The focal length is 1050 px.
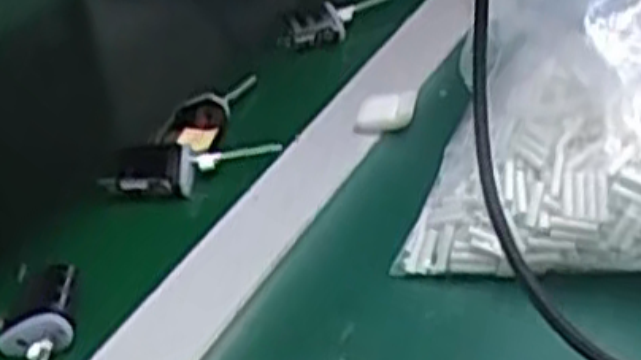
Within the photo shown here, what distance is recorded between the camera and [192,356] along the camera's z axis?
50.7cm

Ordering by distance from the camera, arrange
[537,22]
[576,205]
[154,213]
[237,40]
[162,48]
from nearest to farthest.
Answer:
[576,205] → [537,22] → [154,213] → [237,40] → [162,48]

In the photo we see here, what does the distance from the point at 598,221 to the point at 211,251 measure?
20.2 centimetres

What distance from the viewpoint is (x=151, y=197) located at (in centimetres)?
61.9

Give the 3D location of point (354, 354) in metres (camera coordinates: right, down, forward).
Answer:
(0.016, 0.081, 0.487)

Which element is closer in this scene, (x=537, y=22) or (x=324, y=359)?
(x=324, y=359)

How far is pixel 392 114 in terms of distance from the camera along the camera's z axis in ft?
2.066

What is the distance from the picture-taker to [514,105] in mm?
532

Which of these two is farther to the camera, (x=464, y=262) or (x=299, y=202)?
(x=299, y=202)

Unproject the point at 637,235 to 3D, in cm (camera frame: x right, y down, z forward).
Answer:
(14.5, 2.6, 47.6)

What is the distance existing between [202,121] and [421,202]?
7.39 inches

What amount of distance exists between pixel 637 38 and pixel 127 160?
11.59 inches

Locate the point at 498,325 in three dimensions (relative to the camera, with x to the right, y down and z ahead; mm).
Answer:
(84, 69, 491)

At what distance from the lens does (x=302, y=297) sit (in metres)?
0.498

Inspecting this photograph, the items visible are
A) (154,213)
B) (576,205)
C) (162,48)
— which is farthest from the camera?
(162,48)

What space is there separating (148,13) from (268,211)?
1089mm

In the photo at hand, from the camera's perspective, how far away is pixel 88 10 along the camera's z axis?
7.491 feet

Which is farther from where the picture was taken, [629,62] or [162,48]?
[162,48]

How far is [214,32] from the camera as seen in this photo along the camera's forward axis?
1.518 metres

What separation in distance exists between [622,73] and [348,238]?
0.157 metres

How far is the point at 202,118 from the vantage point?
67.8 cm

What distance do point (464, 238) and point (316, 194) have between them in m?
0.124

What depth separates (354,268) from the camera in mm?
515
